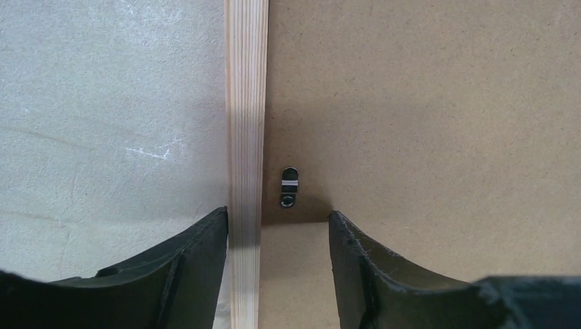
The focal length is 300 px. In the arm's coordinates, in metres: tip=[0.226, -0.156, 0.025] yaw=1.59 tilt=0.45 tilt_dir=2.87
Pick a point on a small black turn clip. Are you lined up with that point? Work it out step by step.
Small black turn clip: at (290, 186)
Going straight down, the gripper lands at: (278, 212)
Offset right in the image ≈ 0.005 m
Offset up in the image ≈ 0.016 m
Image right, in the arm's axes = (cos(yaw), sin(yaw)) = (cos(1.59), sin(1.59)) = (-0.019, 1.000)
Image up, in the arm's axes = (-sin(yaw), cos(yaw)) = (-1.000, -0.019)
Move = offset right · image right + offset up · image up = 0.005 · (-0.019, 1.000) + 0.016 · (-1.000, -0.019) = (-0.016, 0.005) m
New position = tip + move = (0.226, -0.156) + (-0.016, 0.005) = (0.210, -0.151) m
Length of the move = √((-0.016)² + 0.005²) = 0.017 m
Lined up (within 0.02 m)? 0.017 < 0.02, so yes
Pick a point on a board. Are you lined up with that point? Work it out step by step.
Board: at (425, 103)
Going straight down, the gripper lands at: (278, 212)
Offset right in the image ≈ 0.068 m
Offset up in the image ≈ 0.056 m
Image right, in the arm's axes = (cos(yaw), sin(yaw)) = (cos(1.59), sin(1.59)) = (-0.019, 1.000)
Image up, in the arm's axes = (-sin(yaw), cos(yaw)) = (-1.000, -0.019)
Move = offset right · image right + offset up · image up = 0.068 · (-0.019, 1.000) + 0.056 · (-1.000, -0.019) = (-0.057, 0.067) m
New position = tip + move = (0.226, -0.156) + (-0.057, 0.067) = (0.169, -0.089) m
Length of the move = √((-0.057)² + 0.067²) = 0.088 m
Lined up (within 0.02 m)? 0.088 ≥ 0.02, so no
